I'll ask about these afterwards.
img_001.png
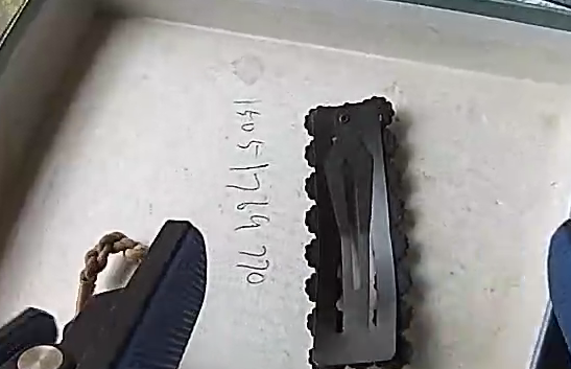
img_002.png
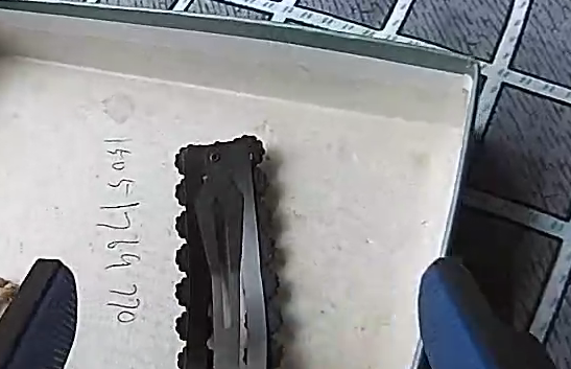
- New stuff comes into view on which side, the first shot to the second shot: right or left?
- right
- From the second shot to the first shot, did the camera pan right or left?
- left
